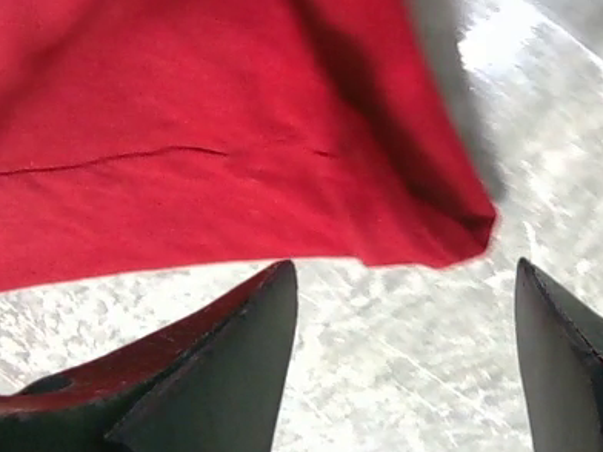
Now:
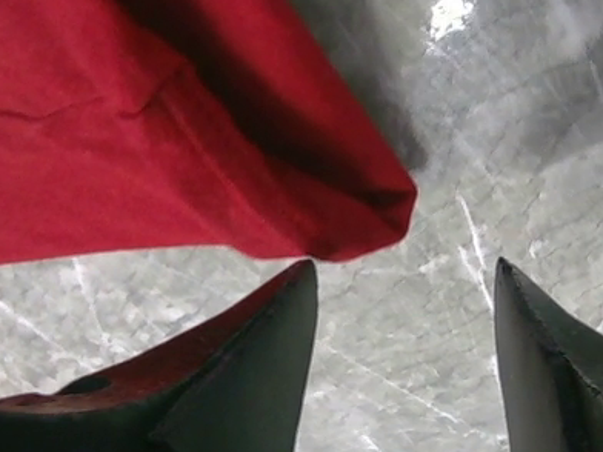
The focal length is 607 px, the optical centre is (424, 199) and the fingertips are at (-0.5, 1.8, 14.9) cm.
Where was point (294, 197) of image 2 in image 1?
[416, 214]
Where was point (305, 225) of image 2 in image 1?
[422, 235]
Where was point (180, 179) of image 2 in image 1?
[336, 198]
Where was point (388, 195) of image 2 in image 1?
[477, 219]
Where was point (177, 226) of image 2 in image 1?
[302, 241]
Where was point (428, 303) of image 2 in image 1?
[489, 312]
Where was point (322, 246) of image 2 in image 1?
[432, 257]
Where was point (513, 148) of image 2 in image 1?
[572, 186]
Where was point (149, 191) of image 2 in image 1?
[290, 211]
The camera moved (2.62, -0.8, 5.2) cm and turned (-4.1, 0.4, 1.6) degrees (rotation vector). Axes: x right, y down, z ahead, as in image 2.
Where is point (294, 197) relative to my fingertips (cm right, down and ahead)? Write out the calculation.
In image 1: (416, 214)
Lens distortion: small
Corrected for the turn = (416, 214) rotated by (4.1, -0.4, -1.6) degrees = (412, 171)
Shift in x = 412 - 294 = 118 px
Pixels from centre = 412 - 424 = -12 px
Depth = (focal length * move right - pixels from centre * move ahead) / shift = (607 * 2.62 - (-12) * 5.2) / 118 = (1590.34 - (-62.4)) / 118 = 1652.74 / 118 = 14.0 cm
Right of the camera = (x - centre x) * depth / focal length = (294 - 424) * 14.0 / 607 = -3.0 cm
Down from the camera = (y - centre y) * depth / focal length = (197 - 199) * 14.0 / 607 = 0.0 cm
From the fingertips = (right, down, depth) - fingertips = (-3.0, 0.0, 14.0) - (-0.5, 1.8, 14.9) = (-2.5, -1.8, -0.9) cm
Between the fingers? no
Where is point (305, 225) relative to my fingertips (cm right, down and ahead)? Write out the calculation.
In image 1: (422, 235)
Lens distortion: small
Corrected for the turn = (422, 235) rotated by (4.1, -0.4, -1.6) degrees = (418, 192)
Shift in x = 418 - 305 = 113 px
Pixels from centre = 418 - 424 = -6 px
Depth = (focal length * move right - pixels from centre * move ahead) / shift = (607 * 2.62 - (-6) * 5.2) / 113 = (1590.34 - (-31.2)) / 113 = 1621.54 / 113 = 14.3 cm
Right of the camera = (x - centre x) * depth / focal length = (305 - 424) * 14.3 / 607 = -2.8 cm
Down from the camera = (y - centre y) * depth / focal length = (225 - 199) * 14.3 / 607 = 0.6 cm
From the fingertips = (right, down, depth) - fingertips = (-2.8, 0.6, 14.3) - (-0.5, 1.8, 14.9) = (-2.3, -1.2, -0.6) cm
Between the fingers? maybe
